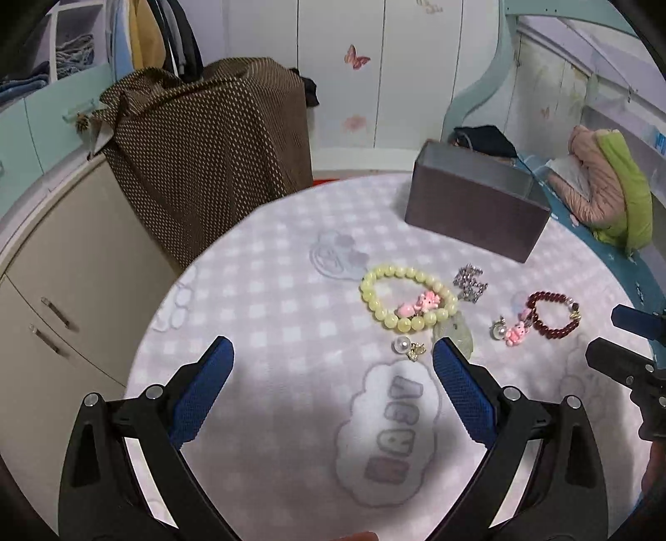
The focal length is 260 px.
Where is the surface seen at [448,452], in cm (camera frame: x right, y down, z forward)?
(6.8, 10.8, 10.9)

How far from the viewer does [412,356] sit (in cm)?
15.5

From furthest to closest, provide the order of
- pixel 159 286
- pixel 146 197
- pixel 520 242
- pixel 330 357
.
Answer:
pixel 159 286 > pixel 146 197 > pixel 520 242 > pixel 330 357

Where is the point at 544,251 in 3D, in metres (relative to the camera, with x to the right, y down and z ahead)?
(0.251, -0.019, 0.227)

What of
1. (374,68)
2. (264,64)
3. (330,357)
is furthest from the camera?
(374,68)

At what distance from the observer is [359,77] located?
3.207 feet

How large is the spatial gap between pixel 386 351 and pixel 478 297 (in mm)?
95

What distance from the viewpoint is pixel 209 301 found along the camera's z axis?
0.617ft

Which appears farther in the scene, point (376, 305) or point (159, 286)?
point (159, 286)

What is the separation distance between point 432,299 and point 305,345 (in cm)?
9.9

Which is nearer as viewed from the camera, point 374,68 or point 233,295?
point 233,295

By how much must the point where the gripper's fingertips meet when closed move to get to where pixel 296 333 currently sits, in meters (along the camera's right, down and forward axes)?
(-0.025, 0.011, 0.040)

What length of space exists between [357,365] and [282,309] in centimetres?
6.9

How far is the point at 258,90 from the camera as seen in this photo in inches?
18.36

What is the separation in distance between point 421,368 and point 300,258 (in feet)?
0.436

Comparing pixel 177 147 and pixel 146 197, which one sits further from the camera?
pixel 146 197

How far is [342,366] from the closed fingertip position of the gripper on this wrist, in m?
0.036

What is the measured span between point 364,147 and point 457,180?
1.195 metres

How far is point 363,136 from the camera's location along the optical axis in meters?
1.213

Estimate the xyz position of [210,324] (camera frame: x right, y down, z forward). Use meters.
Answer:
(-0.092, 0.043, 0.172)

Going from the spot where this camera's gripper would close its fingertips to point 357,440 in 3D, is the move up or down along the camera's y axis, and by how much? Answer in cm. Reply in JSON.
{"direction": "down", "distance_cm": 6.2}

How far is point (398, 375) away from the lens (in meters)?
0.148

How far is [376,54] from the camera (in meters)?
0.884

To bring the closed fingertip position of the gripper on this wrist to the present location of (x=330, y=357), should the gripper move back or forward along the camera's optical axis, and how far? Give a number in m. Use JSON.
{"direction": "forward", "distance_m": 0.027}

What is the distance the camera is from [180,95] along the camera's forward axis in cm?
40.7

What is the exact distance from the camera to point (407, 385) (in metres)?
0.143

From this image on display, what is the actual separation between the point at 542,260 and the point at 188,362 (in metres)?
0.352
